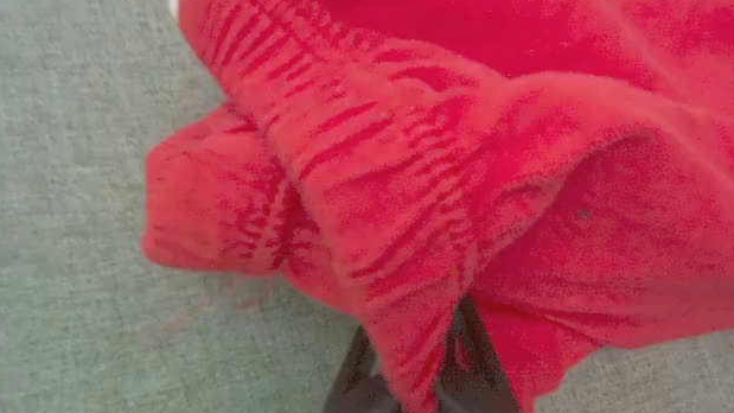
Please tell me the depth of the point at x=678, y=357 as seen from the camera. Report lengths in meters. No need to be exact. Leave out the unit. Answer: 0.15
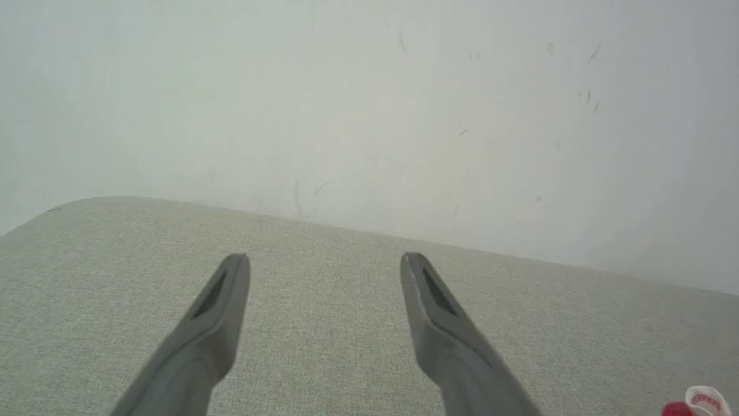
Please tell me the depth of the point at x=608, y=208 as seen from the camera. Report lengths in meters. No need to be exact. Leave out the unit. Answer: 0.66
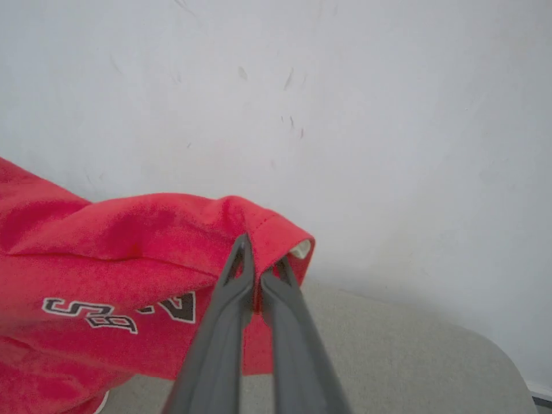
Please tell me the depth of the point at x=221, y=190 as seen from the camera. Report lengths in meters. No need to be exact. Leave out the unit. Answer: 0.51
